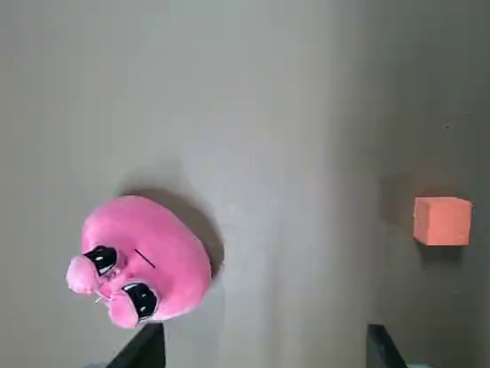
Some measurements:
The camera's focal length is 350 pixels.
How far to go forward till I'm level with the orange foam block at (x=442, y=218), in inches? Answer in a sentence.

Looking down the gripper's axis, the fingertips are behind the orange foam block at (x=442, y=218) by 13.4 inches.

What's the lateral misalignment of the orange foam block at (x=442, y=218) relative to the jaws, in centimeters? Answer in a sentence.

To be in line with the orange foam block at (x=442, y=218), the fingertips should slide 22.6 centimeters to the right.

